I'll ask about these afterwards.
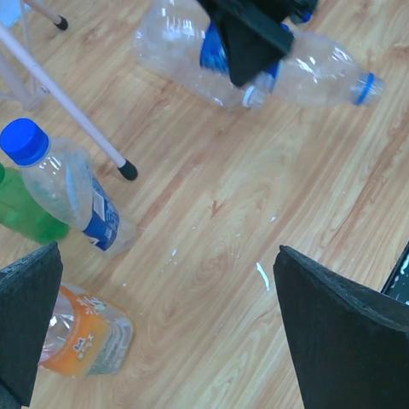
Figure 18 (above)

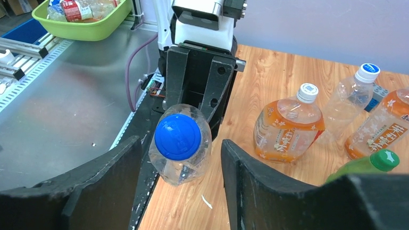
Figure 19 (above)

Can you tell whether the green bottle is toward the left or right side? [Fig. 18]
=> Left
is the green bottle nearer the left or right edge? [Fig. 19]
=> Right
